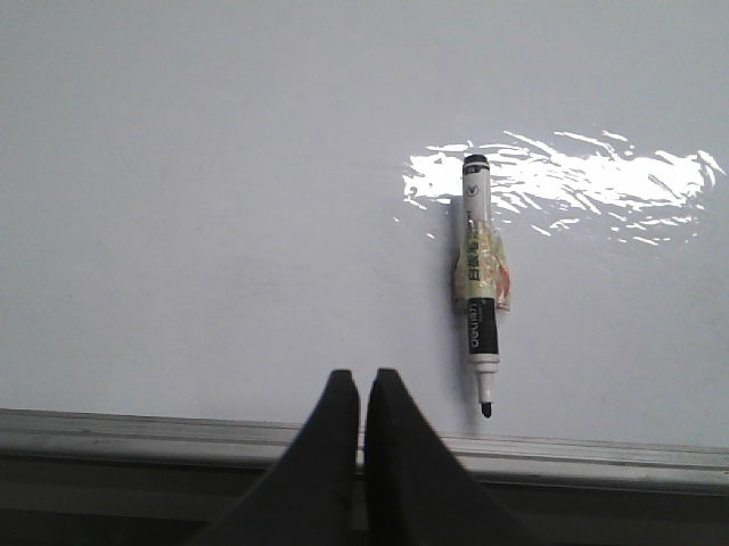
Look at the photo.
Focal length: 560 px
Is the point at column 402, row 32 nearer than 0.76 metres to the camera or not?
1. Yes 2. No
1. Yes
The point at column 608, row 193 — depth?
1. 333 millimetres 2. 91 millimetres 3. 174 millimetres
1. 333 millimetres
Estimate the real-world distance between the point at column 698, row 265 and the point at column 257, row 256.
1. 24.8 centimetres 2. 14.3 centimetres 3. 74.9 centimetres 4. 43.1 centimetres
1. 24.8 centimetres
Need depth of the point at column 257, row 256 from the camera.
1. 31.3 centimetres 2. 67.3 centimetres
1. 31.3 centimetres
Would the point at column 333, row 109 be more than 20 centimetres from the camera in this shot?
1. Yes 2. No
1. Yes
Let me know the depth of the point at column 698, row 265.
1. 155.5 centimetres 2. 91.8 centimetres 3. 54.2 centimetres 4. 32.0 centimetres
4. 32.0 centimetres
